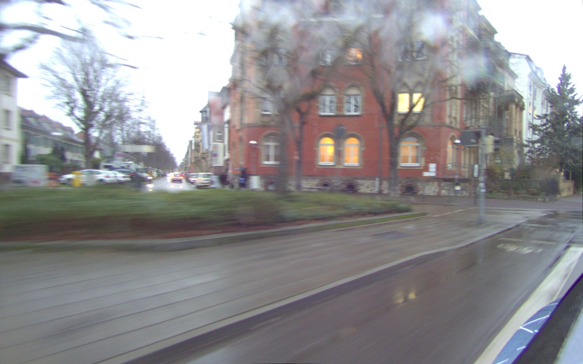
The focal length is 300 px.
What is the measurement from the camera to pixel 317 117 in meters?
24.6

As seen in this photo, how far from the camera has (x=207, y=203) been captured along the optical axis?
629cm

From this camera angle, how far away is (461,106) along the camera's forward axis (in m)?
24.7

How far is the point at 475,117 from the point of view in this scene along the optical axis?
1088 inches

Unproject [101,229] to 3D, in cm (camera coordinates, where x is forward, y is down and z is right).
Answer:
(548, 89, -337)

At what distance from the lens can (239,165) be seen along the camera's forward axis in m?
27.3

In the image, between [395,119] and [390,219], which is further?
[395,119]

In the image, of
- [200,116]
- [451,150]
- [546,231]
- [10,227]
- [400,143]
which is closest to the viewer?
[10,227]

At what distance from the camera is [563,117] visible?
29966mm

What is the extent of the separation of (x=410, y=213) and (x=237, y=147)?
2016 centimetres

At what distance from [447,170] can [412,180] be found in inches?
102

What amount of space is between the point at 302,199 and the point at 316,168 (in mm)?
14507

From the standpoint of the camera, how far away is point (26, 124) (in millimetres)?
39673

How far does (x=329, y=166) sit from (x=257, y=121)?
6823 mm

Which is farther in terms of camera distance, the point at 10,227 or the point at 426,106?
the point at 426,106

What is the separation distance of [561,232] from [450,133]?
15546mm

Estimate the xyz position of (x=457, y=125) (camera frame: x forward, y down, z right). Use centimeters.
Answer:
(2411, -412, 1356)

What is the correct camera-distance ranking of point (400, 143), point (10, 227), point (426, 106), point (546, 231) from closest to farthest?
point (10, 227), point (546, 231), point (400, 143), point (426, 106)

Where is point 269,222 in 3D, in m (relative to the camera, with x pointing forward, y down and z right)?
(6.95, 0.98, -0.41)

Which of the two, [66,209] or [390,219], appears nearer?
[66,209]

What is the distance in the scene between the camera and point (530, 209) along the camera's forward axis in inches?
574

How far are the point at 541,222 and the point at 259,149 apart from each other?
60.1 feet

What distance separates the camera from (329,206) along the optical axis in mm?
9294
